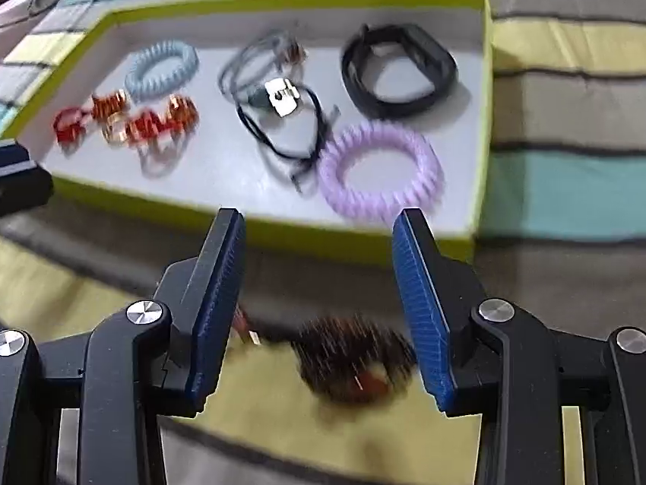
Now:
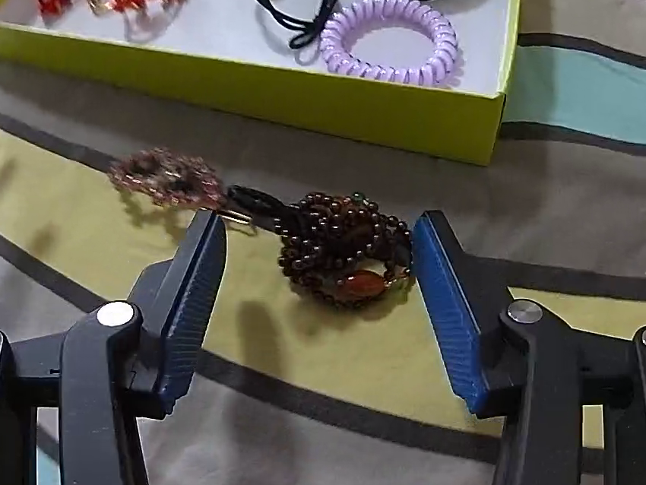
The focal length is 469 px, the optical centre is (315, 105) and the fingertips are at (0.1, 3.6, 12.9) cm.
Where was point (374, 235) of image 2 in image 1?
[373, 345]
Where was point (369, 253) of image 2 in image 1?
[371, 358]
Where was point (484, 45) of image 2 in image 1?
[461, 163]
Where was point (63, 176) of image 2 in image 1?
[105, 304]
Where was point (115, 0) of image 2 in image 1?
[128, 134]
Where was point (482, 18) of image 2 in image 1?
[459, 133]
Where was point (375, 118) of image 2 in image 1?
[366, 252]
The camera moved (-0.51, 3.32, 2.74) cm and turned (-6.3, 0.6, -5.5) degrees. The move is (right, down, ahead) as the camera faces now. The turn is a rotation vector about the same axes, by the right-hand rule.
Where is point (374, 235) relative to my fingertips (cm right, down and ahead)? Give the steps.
Match in image 1: (373, 345)
Lens distortion: too large to triangulate
Estimated depth: about 12.6 cm
Right of the camera = (x - centre x) * depth / focal length = (374 - 315) * 12.6 / 469 = 1.6 cm
Down from the camera = (y - centre y) * depth / focal length = (235 - 105) * 12.6 / 469 = 3.5 cm
Offset = (right, down, depth) - fingertips = (1.6, 3.5, 12.6) - (0.1, 3.6, 12.9) = (1.5, -0.1, -0.3) cm
Would closing now pinch that exact spot? yes
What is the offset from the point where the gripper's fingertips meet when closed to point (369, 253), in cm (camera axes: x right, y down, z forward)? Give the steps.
Match in image 1: (371, 358)
Lens distortion: too large to triangulate
Estimated depth: about 12.5 cm
Right of the camera: about 1.5 cm
Down from the camera: about 4.1 cm
Offset = (right, down, depth) - fingertips = (1.5, 4.1, 12.5) - (0.1, 3.6, 12.9) = (1.4, 0.5, -0.4) cm
Would closing now pinch that exact spot? yes
